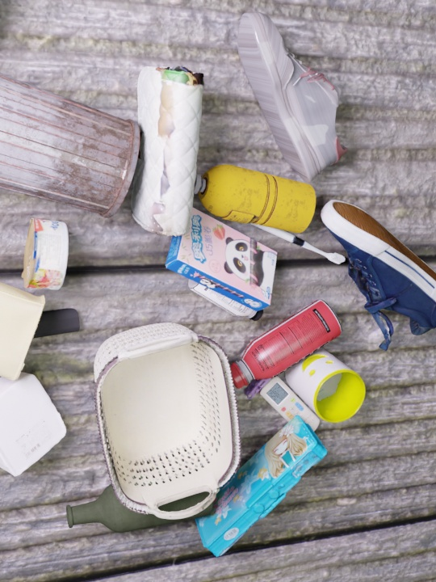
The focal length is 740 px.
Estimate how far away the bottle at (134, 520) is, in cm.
107.0
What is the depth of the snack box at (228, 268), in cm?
99.8
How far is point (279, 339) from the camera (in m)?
1.05
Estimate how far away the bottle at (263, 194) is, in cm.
98.7
